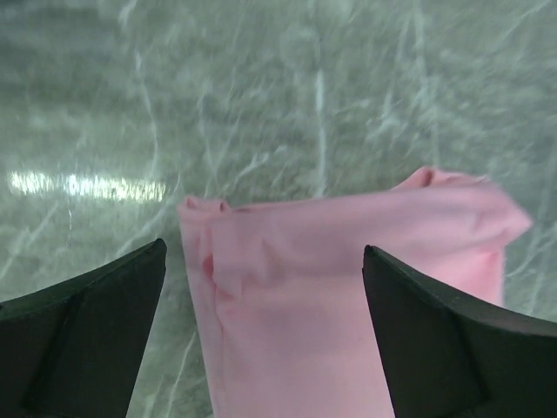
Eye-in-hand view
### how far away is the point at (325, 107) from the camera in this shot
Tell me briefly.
In this image, the depth of the point at (325, 107) is roughly 0.264 m.

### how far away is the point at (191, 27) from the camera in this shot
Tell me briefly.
In this image, the depth of the point at (191, 27) is roughly 0.234 m.

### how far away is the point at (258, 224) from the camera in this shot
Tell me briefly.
In this image, the depth of the point at (258, 224) is roughly 0.232 m.

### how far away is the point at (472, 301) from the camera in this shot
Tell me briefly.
In this image, the depth of the point at (472, 301) is roughly 0.086 m.

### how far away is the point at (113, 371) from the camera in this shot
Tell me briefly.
In this image, the depth of the point at (113, 371) is roughly 0.103 m.

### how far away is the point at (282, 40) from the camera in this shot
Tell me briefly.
In this image, the depth of the point at (282, 40) is roughly 0.254 m.

